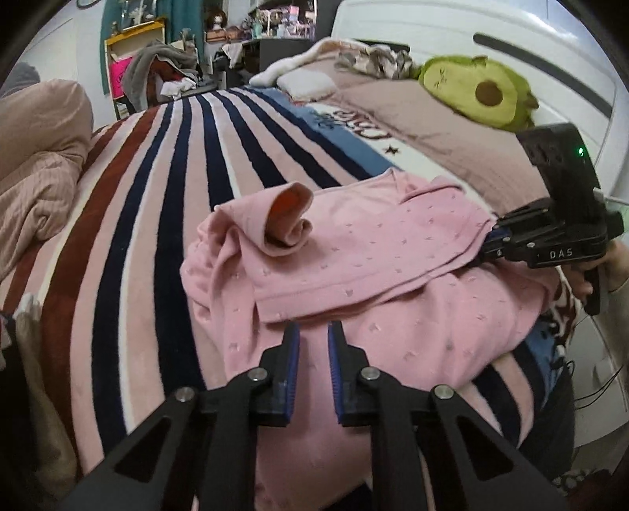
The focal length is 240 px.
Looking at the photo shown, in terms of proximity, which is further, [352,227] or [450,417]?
[352,227]

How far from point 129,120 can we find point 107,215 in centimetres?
75.2

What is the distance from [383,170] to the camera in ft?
1.146

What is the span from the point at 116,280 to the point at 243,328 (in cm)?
16.5

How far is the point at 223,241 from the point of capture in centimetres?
16.1

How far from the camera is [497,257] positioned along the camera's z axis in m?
0.160

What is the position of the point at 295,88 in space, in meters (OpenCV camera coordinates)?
(-0.060, -0.601, 0.656)

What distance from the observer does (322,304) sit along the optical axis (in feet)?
0.435

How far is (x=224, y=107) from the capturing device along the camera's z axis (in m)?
0.613

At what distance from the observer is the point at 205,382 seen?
0.135 m

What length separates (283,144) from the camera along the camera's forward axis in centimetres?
40.0

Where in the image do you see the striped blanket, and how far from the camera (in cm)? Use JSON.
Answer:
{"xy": [165, 165], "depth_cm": 34.2}

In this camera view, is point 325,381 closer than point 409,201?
Yes

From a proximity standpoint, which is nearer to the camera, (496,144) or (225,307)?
(225,307)

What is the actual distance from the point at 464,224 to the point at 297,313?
160mm

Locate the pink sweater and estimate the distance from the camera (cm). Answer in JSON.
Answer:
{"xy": [354, 252], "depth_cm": 16.7}

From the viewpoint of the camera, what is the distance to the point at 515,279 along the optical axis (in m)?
0.168

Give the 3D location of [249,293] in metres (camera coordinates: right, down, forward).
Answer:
(-0.038, 0.017, 0.140)

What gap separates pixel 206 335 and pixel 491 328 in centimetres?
19.7
